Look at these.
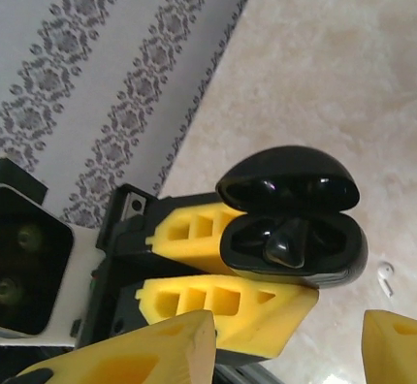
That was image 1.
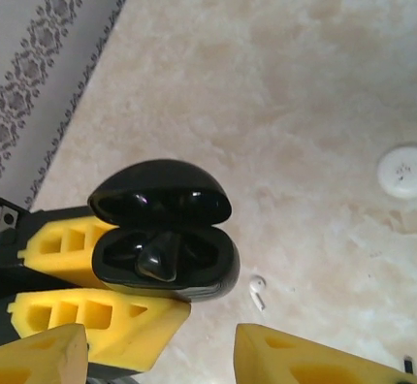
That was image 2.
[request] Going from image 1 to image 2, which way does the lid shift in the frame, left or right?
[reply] Left.
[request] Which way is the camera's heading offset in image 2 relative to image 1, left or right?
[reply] Right.
